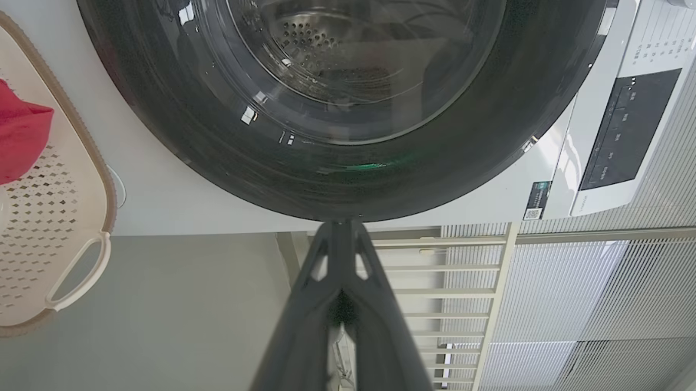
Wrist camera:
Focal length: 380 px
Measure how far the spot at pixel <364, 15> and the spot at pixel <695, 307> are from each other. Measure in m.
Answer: About 2.61 metres
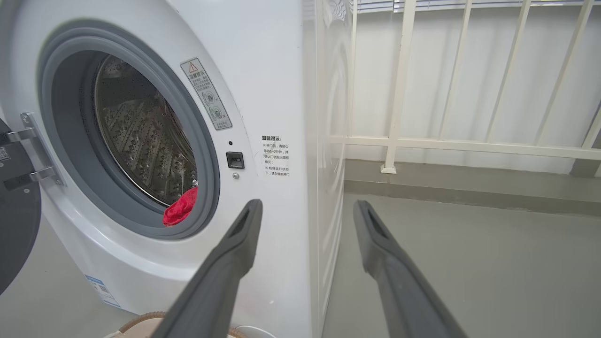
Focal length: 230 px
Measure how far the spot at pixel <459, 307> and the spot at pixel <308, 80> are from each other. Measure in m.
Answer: About 0.71 metres
